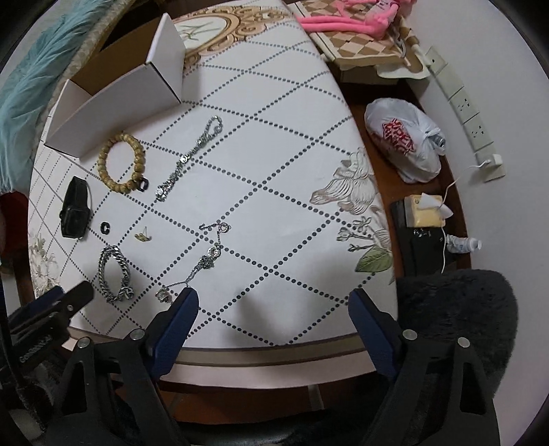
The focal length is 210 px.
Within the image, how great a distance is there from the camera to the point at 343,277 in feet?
0.522

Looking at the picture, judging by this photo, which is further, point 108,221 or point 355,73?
point 355,73

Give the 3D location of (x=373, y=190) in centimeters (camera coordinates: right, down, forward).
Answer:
(8.4, -3.6, 16.2)

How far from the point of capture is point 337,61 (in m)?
0.420

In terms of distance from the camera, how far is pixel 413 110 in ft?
1.477

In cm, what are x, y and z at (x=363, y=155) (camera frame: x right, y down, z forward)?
(7.9, -6.8, 16.5)

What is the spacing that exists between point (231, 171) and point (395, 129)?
1.594ft

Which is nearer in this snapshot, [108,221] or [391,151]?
[108,221]

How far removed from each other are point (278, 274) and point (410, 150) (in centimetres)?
50.9

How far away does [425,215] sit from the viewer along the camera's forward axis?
49.2 centimetres

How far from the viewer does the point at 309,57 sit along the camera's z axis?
0.172m

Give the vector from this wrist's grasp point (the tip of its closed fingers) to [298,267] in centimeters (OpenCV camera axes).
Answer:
(1.8, -1.0, 3.3)

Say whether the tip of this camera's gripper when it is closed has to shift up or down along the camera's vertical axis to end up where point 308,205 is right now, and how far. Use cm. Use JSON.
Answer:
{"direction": "up", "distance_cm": 5.9}

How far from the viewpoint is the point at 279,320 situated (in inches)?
6.33

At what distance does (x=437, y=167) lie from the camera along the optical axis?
0.488 metres

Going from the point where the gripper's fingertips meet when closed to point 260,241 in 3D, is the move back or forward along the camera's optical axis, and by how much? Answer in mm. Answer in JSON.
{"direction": "forward", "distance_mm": 36}

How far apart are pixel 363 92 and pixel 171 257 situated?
2.666 feet

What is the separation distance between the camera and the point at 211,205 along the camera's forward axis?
0.555 ft

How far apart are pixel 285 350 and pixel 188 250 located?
0.387 feet

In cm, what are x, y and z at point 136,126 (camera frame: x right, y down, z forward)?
(-15.4, -12.1, 18.0)

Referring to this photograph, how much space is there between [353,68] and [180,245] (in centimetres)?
62.4

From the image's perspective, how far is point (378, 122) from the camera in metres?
0.494

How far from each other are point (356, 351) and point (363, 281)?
6.5cm

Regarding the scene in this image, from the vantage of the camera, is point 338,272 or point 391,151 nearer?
point 338,272

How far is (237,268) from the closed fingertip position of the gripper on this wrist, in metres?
0.047
